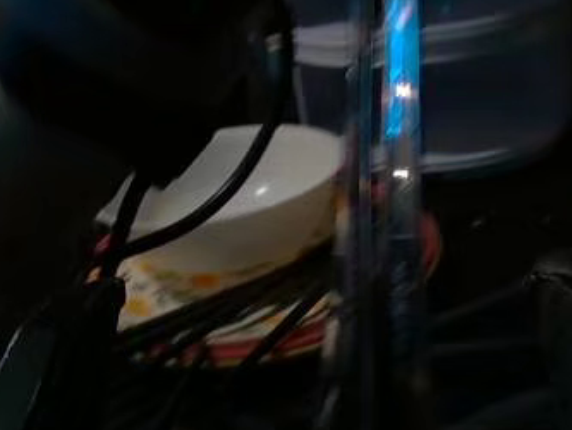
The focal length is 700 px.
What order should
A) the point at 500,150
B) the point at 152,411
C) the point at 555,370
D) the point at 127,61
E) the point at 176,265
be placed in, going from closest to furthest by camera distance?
the point at 555,370, the point at 127,61, the point at 152,411, the point at 176,265, the point at 500,150

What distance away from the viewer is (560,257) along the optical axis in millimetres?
396

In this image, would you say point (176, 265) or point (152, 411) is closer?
point (152, 411)

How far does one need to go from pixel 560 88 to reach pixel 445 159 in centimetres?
10.3

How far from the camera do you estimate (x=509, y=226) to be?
1.455ft

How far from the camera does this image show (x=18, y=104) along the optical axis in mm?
145

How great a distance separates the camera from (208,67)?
0.15 metres

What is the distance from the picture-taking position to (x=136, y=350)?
343 millimetres

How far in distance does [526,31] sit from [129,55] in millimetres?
412

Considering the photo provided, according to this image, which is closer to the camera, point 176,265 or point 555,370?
point 555,370

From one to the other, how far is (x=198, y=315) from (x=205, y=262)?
0.04 metres

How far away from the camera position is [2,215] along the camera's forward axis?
156mm

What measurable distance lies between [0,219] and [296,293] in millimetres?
225

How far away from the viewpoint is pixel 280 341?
334 millimetres

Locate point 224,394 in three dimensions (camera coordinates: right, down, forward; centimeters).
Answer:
(-2.8, 8.1, 31.9)

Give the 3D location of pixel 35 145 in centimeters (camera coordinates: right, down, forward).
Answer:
(-5.4, -1.5, 14.9)

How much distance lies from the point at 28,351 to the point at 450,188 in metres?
0.45

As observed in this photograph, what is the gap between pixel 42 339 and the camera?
8.3 cm

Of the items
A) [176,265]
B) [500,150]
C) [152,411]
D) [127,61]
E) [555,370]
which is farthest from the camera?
[500,150]

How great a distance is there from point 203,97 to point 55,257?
55 millimetres

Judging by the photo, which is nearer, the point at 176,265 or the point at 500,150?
the point at 176,265

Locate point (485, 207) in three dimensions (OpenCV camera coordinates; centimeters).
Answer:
(13.4, -0.6, 47.3)

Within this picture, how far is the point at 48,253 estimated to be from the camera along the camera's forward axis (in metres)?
0.17
